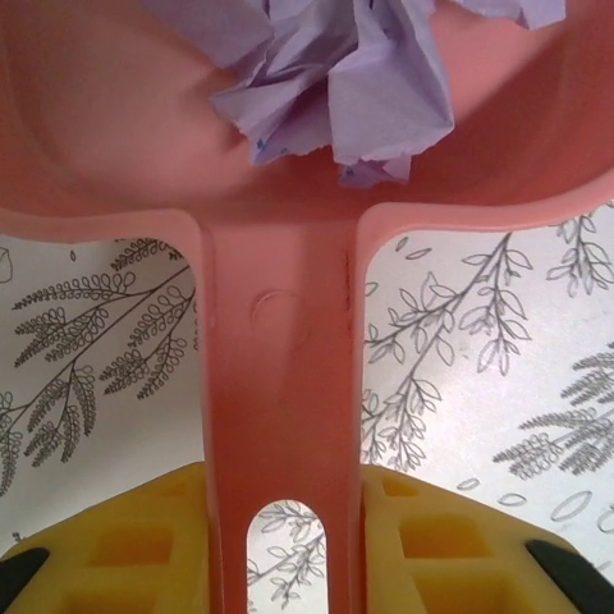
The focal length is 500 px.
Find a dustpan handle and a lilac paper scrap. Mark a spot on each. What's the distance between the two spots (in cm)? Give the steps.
Dustpan handle: pixel (279, 325), depth ~ 7.5 cm
Lilac paper scrap: pixel (344, 76), depth ~ 8.1 cm
Difference across the image ~ 4.2 cm
Depth difference = 8.1 - 7.5 = 0.6 cm
Distance = sqrt(difference across the image**2 + depth difference**2) = sqrt(4.2**2 + 0.6**2) = 4.2 cm
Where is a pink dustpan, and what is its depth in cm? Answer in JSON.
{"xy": [58, 118], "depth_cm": 10.6}
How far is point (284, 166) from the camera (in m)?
0.107
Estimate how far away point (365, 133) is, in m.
0.080
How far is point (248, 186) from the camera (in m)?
0.108
